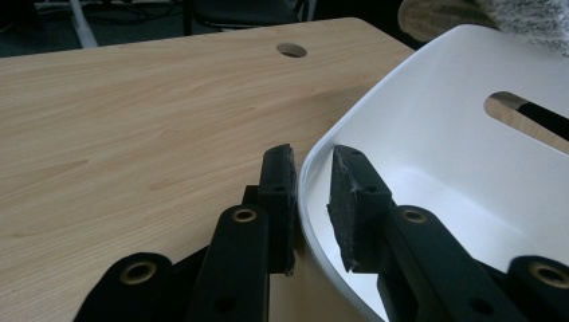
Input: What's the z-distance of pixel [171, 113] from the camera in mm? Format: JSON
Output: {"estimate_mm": 310}
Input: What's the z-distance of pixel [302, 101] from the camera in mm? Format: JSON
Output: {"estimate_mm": 369}
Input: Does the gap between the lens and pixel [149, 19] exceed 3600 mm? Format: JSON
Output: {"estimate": false}
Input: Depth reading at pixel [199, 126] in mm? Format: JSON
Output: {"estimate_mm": 304}
